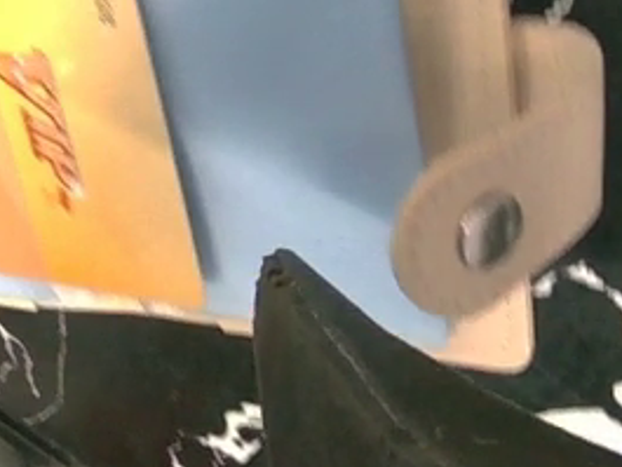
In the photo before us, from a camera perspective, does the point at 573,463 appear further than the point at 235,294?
No

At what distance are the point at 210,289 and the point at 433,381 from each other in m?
0.10

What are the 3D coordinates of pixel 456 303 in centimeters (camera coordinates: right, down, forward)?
(1.7, 0.8, 13.3)

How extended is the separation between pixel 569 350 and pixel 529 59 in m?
0.05

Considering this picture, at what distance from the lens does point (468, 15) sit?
0.491 ft

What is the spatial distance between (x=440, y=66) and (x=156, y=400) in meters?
0.11

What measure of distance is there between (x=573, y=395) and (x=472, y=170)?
76 millimetres

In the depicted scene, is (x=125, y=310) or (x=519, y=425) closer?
(x=519, y=425)

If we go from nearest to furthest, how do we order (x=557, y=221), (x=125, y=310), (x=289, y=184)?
(x=557, y=221), (x=289, y=184), (x=125, y=310)

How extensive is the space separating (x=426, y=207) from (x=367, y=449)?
0.04m

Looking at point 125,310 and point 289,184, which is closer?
point 289,184

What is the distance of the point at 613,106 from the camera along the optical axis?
156mm

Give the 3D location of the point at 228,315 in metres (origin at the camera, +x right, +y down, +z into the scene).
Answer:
(-0.017, 0.016, 0.202)

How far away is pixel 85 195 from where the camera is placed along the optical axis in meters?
0.19

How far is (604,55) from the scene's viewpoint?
152 millimetres

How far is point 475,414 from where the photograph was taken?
0.09m

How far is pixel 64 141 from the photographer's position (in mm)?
181

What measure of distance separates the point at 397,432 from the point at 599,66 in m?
0.09

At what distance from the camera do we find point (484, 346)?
0.19m

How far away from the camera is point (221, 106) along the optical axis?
0.547 ft

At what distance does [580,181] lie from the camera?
0.486 feet

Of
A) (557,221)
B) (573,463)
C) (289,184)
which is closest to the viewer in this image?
(573,463)

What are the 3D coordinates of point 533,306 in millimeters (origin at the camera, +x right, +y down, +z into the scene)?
(36, 12, 180)
